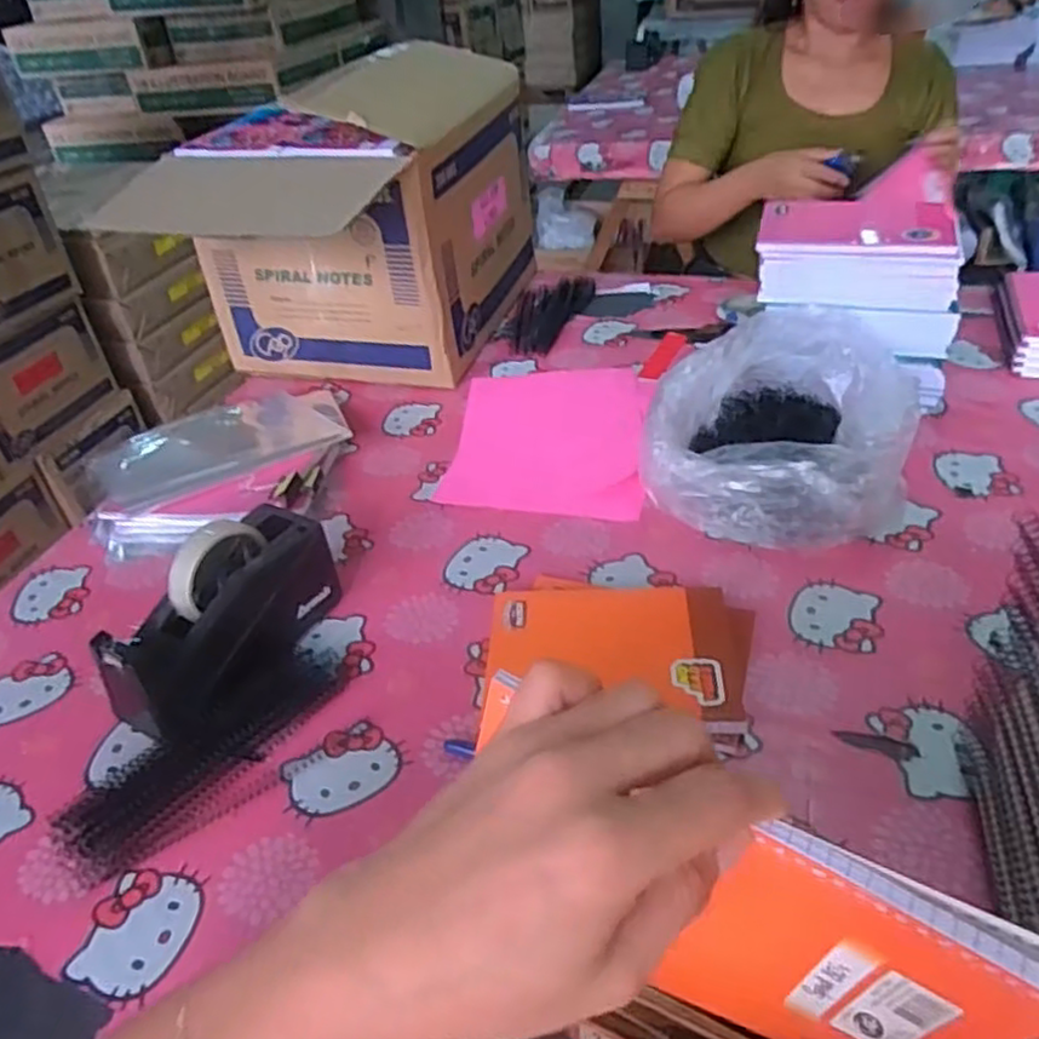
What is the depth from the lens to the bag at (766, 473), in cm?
83.7
